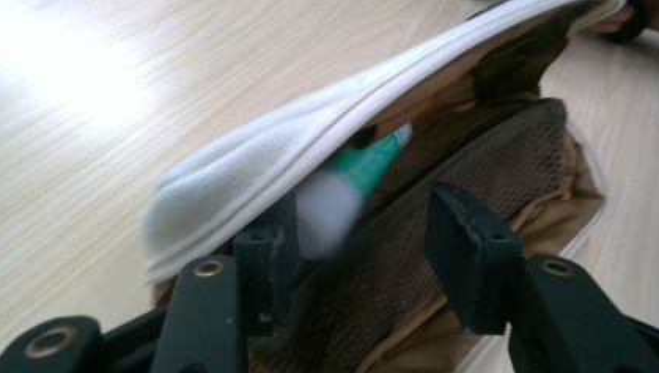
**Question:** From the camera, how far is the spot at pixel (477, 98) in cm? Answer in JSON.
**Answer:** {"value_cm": 22.3}

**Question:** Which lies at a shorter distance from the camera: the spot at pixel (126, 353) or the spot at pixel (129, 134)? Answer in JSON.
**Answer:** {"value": "spot at pixel (126, 353)"}

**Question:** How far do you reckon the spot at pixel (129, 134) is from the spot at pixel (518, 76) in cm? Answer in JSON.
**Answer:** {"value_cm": 24.4}

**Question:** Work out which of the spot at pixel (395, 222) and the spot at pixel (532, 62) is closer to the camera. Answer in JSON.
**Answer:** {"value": "spot at pixel (395, 222)"}

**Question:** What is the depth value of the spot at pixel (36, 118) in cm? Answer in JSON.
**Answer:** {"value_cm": 21.1}

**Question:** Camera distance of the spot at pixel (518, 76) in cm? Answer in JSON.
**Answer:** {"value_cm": 21.2}

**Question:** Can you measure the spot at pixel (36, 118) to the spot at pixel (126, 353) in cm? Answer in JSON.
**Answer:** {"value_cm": 22.1}

